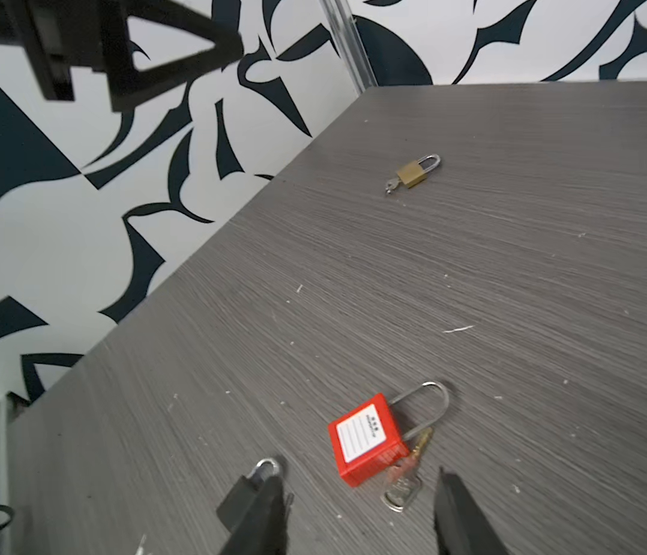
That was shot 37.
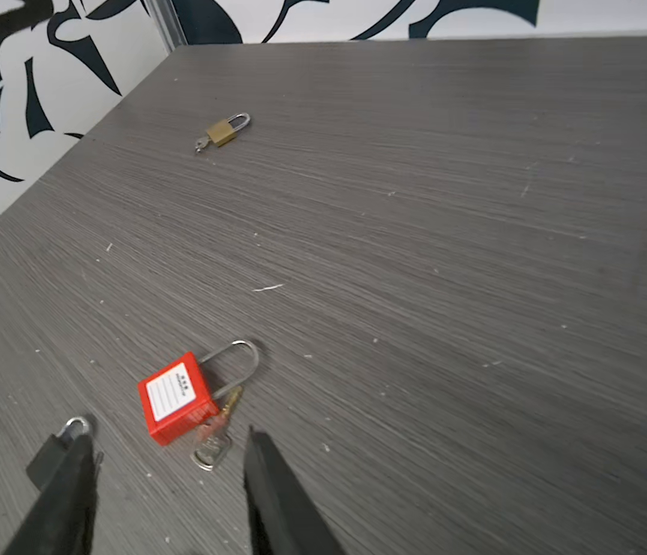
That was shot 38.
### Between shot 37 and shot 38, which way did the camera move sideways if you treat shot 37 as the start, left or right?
right

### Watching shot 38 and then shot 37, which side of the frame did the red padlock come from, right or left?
left

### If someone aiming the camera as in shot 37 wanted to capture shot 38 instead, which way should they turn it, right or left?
right

